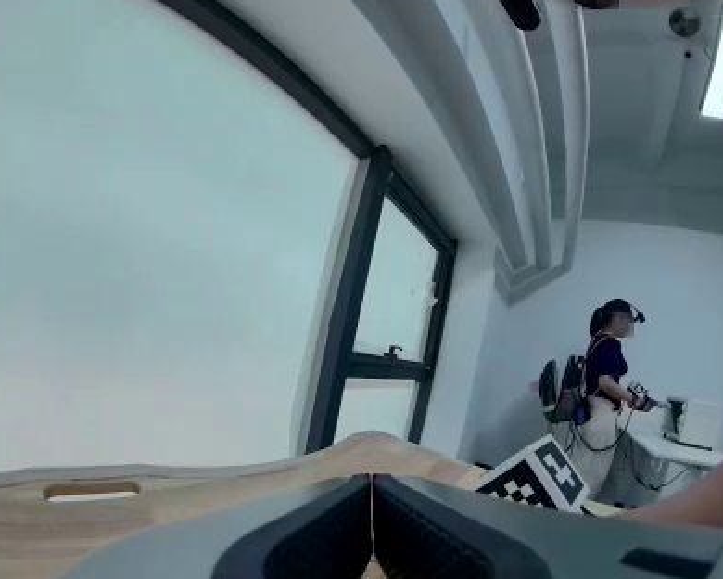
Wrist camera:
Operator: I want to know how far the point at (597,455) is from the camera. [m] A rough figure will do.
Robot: about 1.21 m
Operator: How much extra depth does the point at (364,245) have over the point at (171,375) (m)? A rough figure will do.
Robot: about 0.46 m
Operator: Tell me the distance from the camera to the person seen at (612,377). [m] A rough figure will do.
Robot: about 1.36 m
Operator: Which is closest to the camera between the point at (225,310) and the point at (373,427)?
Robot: the point at (225,310)
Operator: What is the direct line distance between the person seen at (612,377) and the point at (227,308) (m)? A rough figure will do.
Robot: about 2.11 m
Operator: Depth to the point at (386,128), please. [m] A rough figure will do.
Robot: about 1.04 m
